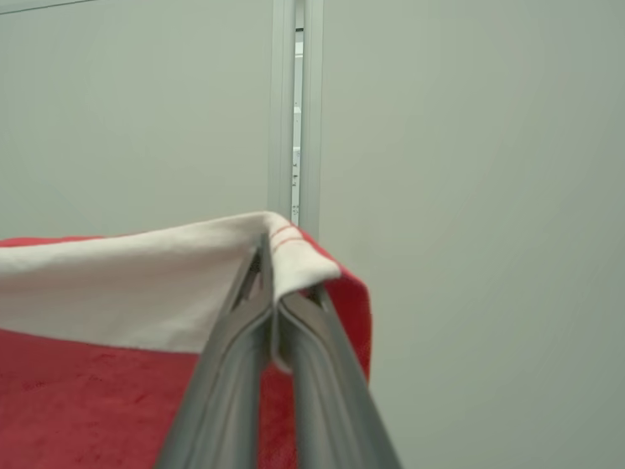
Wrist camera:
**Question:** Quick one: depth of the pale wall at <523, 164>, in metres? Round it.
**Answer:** 0.49 m.

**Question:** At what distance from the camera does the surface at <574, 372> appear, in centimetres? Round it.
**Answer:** 49 cm.

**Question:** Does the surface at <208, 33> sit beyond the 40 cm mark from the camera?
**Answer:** Yes.

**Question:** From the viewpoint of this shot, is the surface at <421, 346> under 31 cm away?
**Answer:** No.

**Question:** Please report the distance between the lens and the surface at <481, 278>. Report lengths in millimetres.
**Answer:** 491 mm.

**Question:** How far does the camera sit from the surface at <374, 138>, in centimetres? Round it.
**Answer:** 51 cm.

